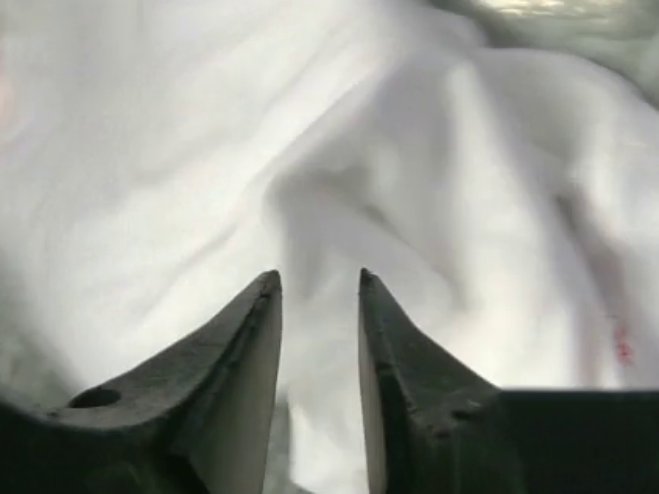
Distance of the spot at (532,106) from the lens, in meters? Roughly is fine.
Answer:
0.24 meters from the camera.
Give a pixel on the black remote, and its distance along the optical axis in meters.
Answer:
I can't see the black remote here.
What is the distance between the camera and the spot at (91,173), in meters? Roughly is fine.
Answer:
The spot at (91,173) sits about 0.43 meters away.
